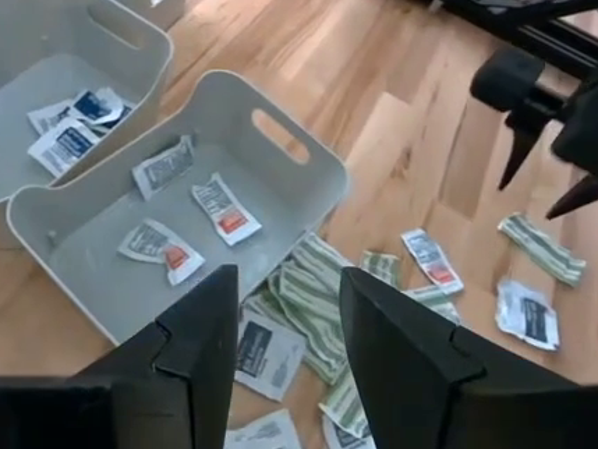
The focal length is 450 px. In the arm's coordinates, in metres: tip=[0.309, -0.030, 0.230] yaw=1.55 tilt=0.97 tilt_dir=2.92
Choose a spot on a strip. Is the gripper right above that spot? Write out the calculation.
Strip: at (552, 257)
Where the gripper would land: (171, 430)
Offset right in the image: about 0.338 m
Offset up in the image: about 0.153 m
Image right, in the arm's axes = (cos(yaw), sin(yaw)) = (cos(1.55), sin(1.55)) = (0.021, 1.000)
Image up, in the arm's axes = (-sin(yaw), cos(yaw)) = (-1.000, 0.021)
Move = offset right * image right + offset up * image up = 0.338 * (0.021, 1.000) + 0.153 * (-1.000, 0.021) = (-0.146, 0.341) m
New position = tip + move = (0.309, -0.030) + (-0.146, 0.341) = (0.163, 0.311) m
Distance to move = sqrt((-0.146)^2 + 0.341^2) = 0.371 m
Lined up (within 0.02 m)? 0.371 >= 0.02, so no
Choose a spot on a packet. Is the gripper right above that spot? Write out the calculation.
Packet: at (236, 225)
Where the gripper would land: (171, 430)
Offset right in the image: about 0.036 m
Offset up in the image: about 0.150 m
Image right, in the arm's axes = (cos(yaw), sin(yaw)) = (cos(1.55), sin(1.55)) = (0.021, 1.000)
Image up, in the arm's axes = (-sin(yaw), cos(yaw)) = (-1.000, 0.021)
Move = offset right * image right + offset up * image up = 0.036 * (0.021, 1.000) + 0.150 * (-1.000, 0.021) = (-0.149, 0.039) m
New position = tip + move = (0.309, -0.030) + (-0.149, 0.039) = (0.160, 0.009) m
Distance to move = sqrt((-0.149)^2 + 0.039^2) = 0.154 m
Lined up (within 0.02 m)? 0.154 >= 0.02, so no
